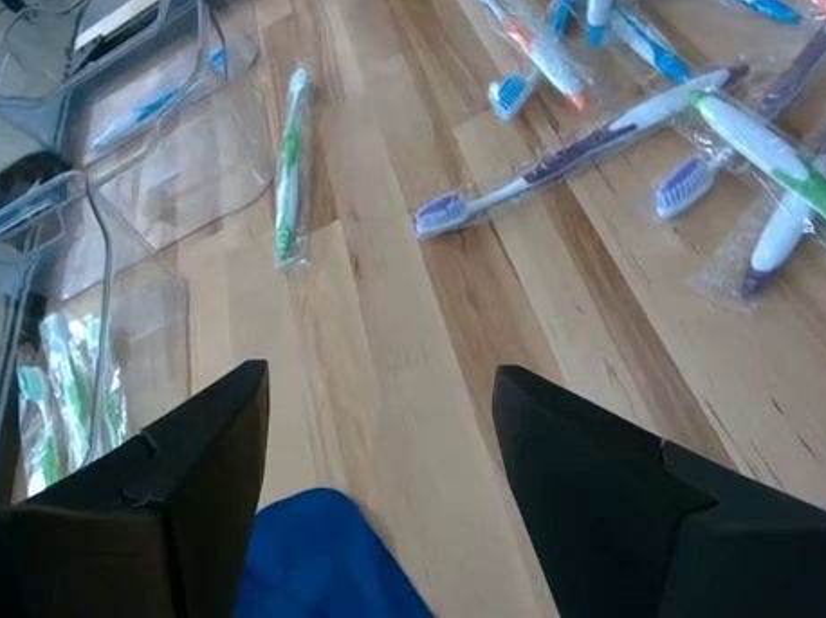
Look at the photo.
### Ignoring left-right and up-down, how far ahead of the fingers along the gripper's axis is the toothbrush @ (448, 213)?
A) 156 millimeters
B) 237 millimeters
B

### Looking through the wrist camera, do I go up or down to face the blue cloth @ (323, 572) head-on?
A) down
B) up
A

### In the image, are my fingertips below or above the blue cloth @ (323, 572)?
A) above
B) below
A

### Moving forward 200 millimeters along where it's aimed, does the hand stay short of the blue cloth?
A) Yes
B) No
B

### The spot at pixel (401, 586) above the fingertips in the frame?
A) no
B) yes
A

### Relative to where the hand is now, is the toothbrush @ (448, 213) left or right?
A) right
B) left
A

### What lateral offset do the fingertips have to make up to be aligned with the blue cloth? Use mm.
Left: 15 millimeters

